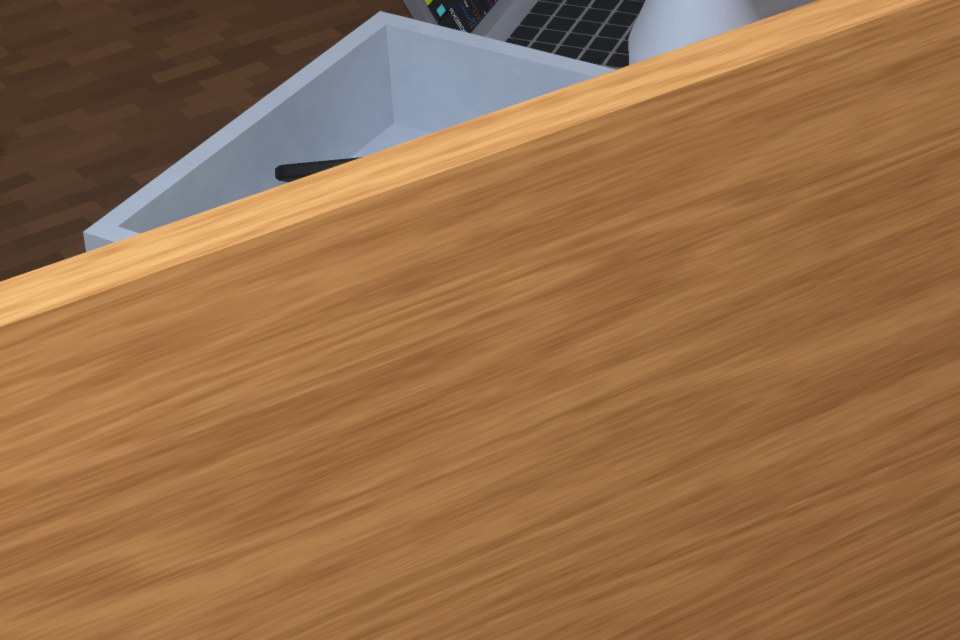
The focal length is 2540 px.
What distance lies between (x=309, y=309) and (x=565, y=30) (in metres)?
1.056

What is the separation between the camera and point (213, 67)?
173.9 centimetres

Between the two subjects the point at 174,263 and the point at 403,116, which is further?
the point at 403,116

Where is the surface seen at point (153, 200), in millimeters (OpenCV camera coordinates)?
(-187, -68, 1452)

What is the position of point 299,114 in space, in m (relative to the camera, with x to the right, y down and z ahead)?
(-0.111, -0.126, 1.558)

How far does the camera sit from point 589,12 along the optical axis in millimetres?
1749

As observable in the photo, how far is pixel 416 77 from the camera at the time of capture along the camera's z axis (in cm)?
162.5

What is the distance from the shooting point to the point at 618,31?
172.4 cm

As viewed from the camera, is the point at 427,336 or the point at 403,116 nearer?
the point at 427,336

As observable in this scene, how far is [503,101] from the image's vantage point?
5.234 feet

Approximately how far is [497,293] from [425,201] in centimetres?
4.4

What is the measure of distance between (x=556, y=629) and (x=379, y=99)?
860mm

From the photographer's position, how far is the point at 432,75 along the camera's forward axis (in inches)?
63.65

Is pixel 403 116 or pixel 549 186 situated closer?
pixel 549 186

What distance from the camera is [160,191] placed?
1.458 m

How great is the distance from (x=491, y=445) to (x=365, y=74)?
34.53 inches

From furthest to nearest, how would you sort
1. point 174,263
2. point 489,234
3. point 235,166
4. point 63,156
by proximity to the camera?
point 63,156
point 235,166
point 489,234
point 174,263

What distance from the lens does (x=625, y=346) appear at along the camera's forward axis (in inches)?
30.29

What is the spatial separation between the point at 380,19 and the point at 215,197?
0.630ft

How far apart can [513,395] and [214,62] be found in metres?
1.029

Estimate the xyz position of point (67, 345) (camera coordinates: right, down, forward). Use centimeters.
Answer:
(-10.7, 0.7, 66.0)

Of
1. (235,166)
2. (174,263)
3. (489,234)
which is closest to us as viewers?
(174,263)

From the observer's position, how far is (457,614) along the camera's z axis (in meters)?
0.785
